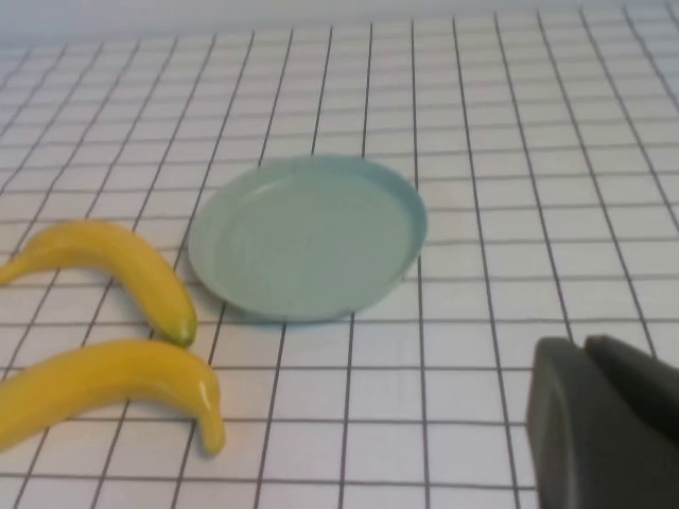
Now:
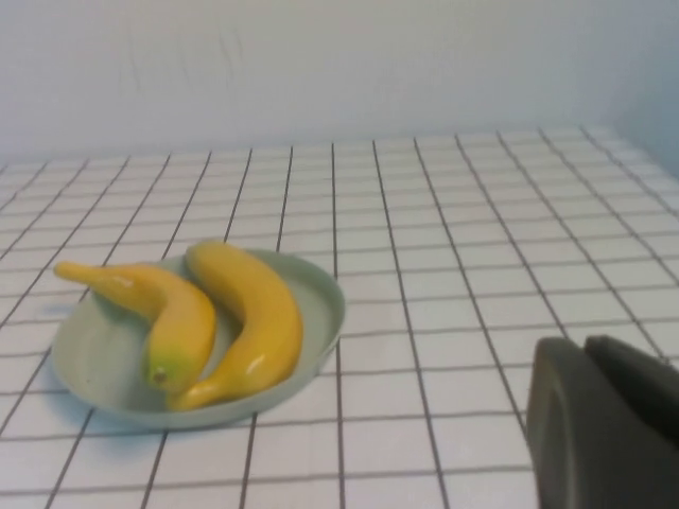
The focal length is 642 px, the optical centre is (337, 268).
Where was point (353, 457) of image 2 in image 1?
[432, 353]
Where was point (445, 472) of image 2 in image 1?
[503, 369]
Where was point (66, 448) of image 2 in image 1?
[211, 331]
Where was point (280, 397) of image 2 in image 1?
[373, 300]
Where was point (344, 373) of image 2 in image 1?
[424, 279]
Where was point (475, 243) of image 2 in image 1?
[547, 149]
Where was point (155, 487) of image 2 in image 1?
[282, 368]
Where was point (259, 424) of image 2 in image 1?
[356, 321]
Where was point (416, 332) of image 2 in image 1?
[487, 242]
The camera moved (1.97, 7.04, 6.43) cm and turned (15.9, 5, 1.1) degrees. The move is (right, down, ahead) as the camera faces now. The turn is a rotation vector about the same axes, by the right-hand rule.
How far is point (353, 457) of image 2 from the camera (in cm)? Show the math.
In image 1: (432, 353)
Lens distortion: small
Without the rotation = (432, 353) rotated by (-15.9, -5, -1.1) degrees = (384, 543)
Disparity in y = 543 - 457 = 86 px
Pixels from centre = 543 - 268 = 275 px
Depth = (focal length * move down - pixels from centre * move ahead) / disparity = (642 * 7.04 - 275 * 6.43) / 86 = (4519.68 - 1768.25) / 86 = 2751.43 / 86 = 32.0 cm
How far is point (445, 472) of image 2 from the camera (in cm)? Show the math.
In image 1: (503, 369)
Lens distortion: small
Without the rotation = (503, 369) rotated by (-15.9, -5, -1.1) degrees = (460, 558)
Disparity in y = 558 - 472 = 86 px
Pixels from centre = 558 - 268 = 290 px
Depth = (focal length * move down - pixels from centre * move ahead) / disparity = (642 * 7.04 - 290 * 6.43) / 86 = (4519.68 - 1864.7) / 86 = 2654.98 / 86 = 30.9 cm
